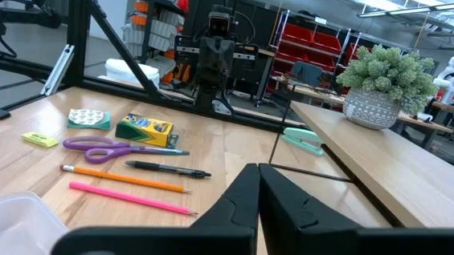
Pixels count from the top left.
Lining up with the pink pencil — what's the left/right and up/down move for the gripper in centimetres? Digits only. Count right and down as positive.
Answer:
[-10.4, +16.1]
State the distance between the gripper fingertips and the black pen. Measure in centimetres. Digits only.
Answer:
33.8
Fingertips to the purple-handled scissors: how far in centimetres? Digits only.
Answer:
38.8
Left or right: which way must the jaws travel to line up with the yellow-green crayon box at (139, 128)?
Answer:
left
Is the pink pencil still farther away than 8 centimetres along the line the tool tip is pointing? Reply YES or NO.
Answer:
YES
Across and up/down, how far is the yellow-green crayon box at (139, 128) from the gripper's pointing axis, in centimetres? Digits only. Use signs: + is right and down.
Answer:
[-18.6, +11.8]
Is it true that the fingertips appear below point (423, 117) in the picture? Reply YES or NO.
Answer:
YES
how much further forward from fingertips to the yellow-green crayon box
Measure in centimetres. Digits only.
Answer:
36.5
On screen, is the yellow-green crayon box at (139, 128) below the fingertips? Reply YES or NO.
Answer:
NO
